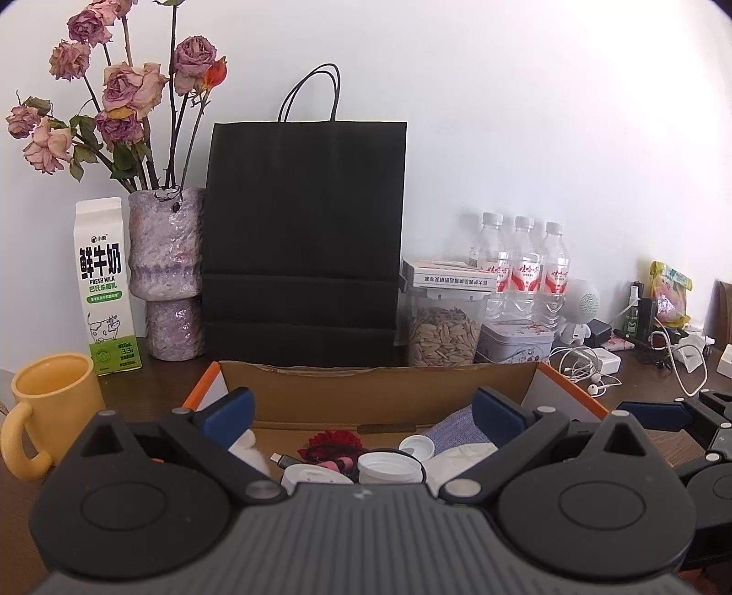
Tell me the distance from the camera to the seed jar at (444, 329).
44.2 cm

Estimate the camera's range to the milk carton at (103, 283).
34.4 cm

Tell me if the point at (618, 365) is nearer to the camera than 80 cm. Write 1 for yes and 0 for no.
1

